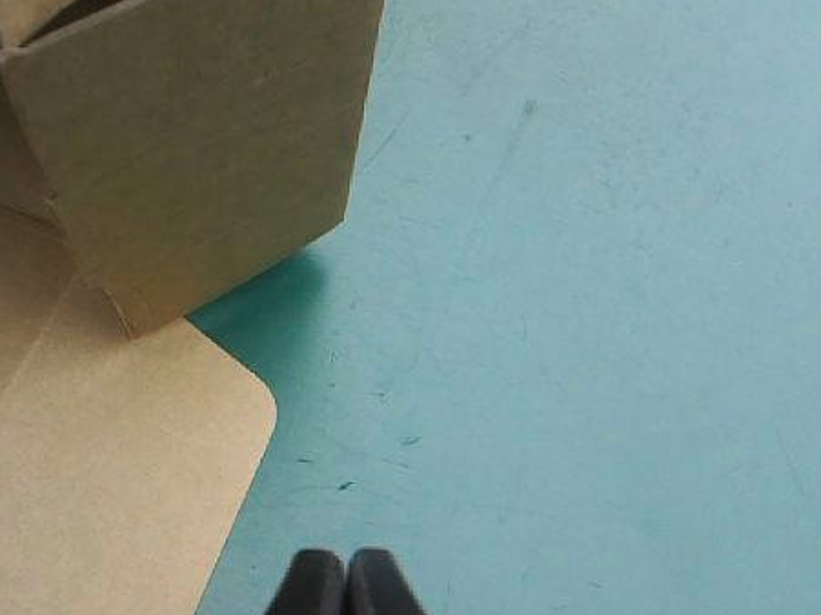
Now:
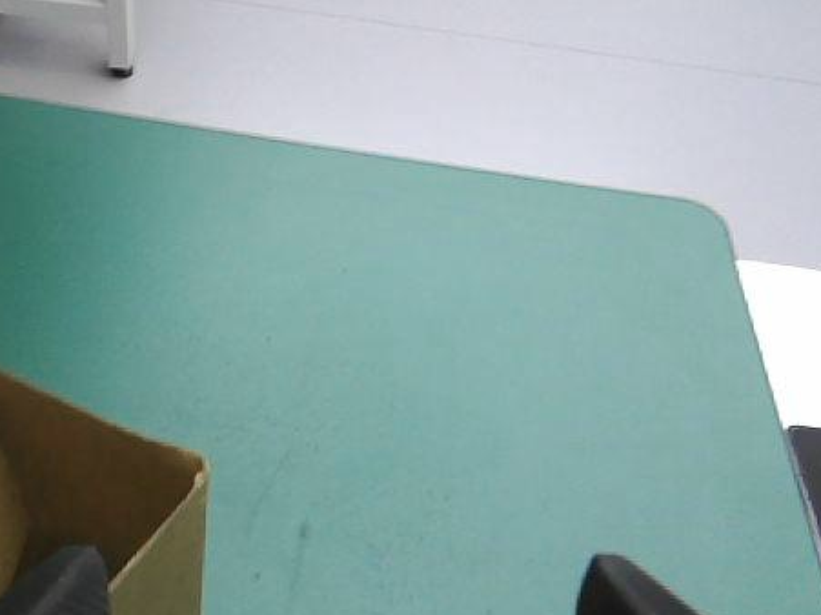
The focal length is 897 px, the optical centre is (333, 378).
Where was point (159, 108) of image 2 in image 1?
out of view
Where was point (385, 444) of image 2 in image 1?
[644, 42]
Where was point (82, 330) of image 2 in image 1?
out of view
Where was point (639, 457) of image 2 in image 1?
out of view
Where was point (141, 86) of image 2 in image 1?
out of view
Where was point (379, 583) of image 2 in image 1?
[605, 180]
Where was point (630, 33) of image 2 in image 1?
out of view
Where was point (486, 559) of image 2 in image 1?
[737, 189]
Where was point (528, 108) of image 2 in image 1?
out of view
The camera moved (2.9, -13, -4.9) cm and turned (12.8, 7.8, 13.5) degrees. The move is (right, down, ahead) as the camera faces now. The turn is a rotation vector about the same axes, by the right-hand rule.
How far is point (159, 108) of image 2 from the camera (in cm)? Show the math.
In image 1: out of view, so can't triangulate
Depth by eye ≈ 169.2 cm
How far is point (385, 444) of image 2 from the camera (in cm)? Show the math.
In image 1: (644, 42)
Lens distortion: small
Without the rotation = (644, 42) rotated by (-12.8, -7.8, -13.5) degrees = (443, 218)
Parallax in y = 218 − 444 = -226 px
Pixels from centre = 218 − 378 = -160 px
Depth = (focal length × move down − pixels from centre × move ahead) / parallax = (897 × (-13) − (-160) × (-4.9)) / (-226) = (-11661 − 784) / (-226) = -12445 / (-226) = 55.1 cm
